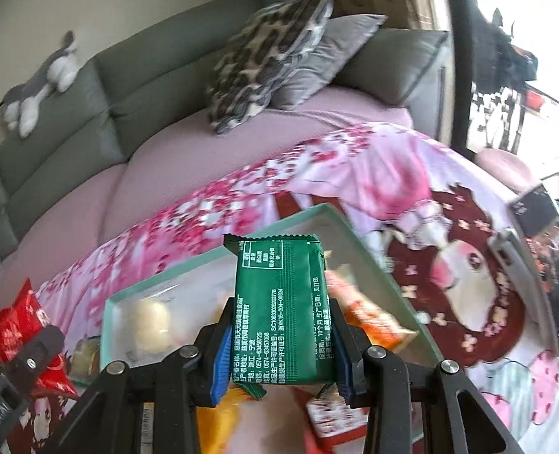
**Is the camera more than 21 centimeters away from the point at 331,399? True or false?**
false

**Could you figure out which of the point at 85,339 and the point at 163,380 is farther away?**
point at 85,339

**The point at 178,59 further away than the point at 148,202? True or false?**
true

**Please determine whether the point at 313,289 is closer to the camera than the point at 336,62. True or false?**
true

